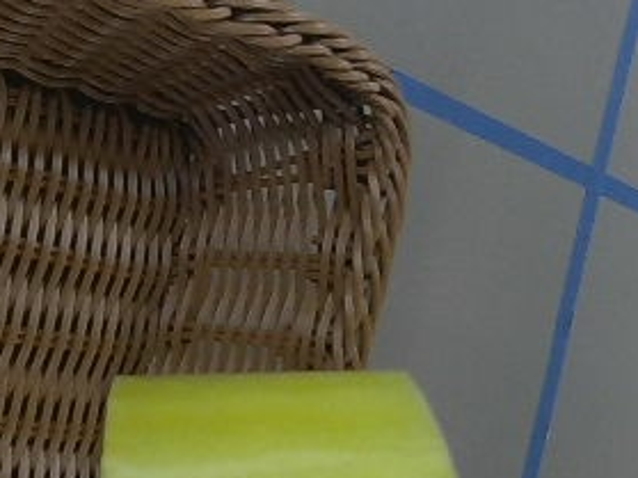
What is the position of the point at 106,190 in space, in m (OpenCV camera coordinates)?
(-0.064, -0.014, 0.314)

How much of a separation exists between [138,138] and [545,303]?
0.23 m

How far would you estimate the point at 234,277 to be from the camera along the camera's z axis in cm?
32.6

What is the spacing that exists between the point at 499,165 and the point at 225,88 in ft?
0.56

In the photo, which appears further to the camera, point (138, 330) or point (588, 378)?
point (588, 378)

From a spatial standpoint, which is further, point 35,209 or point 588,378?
point 588,378

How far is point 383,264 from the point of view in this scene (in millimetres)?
315

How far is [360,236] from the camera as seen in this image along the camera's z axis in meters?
0.31

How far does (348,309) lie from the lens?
12.14 inches

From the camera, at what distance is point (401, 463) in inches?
5.73

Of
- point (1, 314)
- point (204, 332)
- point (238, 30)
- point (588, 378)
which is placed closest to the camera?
point (238, 30)

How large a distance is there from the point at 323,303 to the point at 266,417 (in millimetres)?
163

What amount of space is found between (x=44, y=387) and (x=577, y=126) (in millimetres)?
273

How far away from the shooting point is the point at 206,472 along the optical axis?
14.1 centimetres

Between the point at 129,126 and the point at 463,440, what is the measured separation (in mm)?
211

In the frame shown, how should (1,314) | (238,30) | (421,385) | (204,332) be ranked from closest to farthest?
(238,30) → (1,314) → (204,332) → (421,385)

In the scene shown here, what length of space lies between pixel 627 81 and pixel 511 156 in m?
0.09

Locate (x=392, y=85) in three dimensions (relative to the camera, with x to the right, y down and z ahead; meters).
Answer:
(0.021, -0.044, 0.308)

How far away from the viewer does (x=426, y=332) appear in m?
0.43

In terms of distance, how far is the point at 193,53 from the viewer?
11.46 inches

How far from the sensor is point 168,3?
261 millimetres

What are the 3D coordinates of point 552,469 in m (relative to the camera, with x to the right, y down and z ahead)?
(0.102, 0.101, 0.488)

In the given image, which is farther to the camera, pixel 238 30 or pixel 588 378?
pixel 588 378
